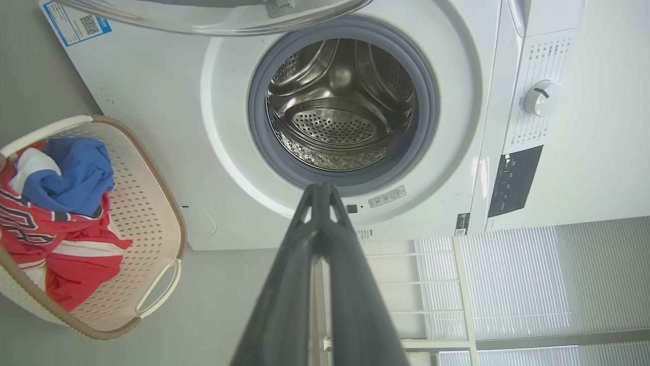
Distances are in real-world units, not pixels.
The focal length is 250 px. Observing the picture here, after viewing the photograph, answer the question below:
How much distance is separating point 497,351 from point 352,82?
6.037 ft

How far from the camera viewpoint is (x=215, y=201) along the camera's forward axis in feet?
1.90

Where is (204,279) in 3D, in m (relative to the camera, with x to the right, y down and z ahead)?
(-0.369, 0.321, 0.771)

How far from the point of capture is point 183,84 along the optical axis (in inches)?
17.01

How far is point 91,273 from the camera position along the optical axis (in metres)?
0.41

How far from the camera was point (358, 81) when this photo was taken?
77.9 cm

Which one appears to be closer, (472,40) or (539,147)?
(472,40)

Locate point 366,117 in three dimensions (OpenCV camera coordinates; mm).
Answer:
(147, -200, 838)

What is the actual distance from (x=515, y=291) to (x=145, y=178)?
6.742 ft

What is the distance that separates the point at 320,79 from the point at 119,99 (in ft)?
1.73

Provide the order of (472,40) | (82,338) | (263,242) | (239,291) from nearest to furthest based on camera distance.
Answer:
(472,40), (82,338), (263,242), (239,291)

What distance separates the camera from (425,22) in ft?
1.22

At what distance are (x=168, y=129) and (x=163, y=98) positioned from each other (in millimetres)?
63

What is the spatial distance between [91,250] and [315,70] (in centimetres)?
69.1

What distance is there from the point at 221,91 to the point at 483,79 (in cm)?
44.3

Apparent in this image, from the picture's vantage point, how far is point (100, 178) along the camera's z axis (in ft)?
1.14

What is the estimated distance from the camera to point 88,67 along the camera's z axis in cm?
43.1

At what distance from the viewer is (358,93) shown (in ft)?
2.63

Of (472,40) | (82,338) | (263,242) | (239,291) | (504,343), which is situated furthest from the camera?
(504,343)

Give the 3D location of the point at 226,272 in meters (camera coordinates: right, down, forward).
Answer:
(-0.343, 0.343, 0.884)

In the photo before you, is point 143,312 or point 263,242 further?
point 263,242

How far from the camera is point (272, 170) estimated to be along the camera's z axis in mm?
538

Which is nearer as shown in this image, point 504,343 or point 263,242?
point 263,242
